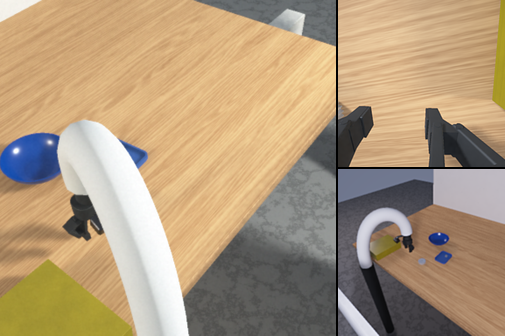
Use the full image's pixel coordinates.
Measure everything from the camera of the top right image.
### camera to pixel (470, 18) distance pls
roughly 118 millimetres

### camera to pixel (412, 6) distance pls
roughly 116 millimetres

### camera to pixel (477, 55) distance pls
roughly 129 millimetres

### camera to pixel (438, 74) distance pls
roughly 138 millimetres

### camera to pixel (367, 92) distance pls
roughly 149 millimetres

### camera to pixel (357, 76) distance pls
roughly 142 millimetres

